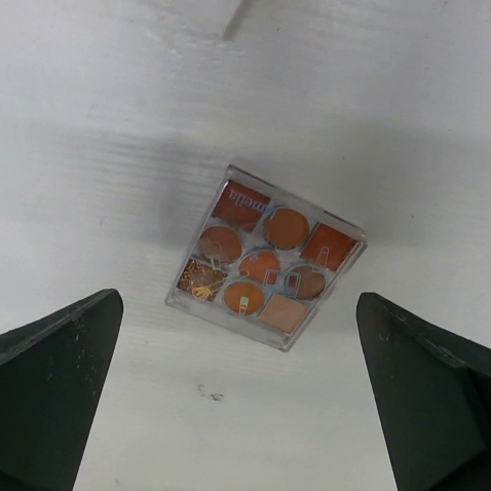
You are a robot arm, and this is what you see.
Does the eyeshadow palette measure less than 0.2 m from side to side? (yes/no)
Yes.
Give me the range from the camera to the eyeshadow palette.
0.176 m.
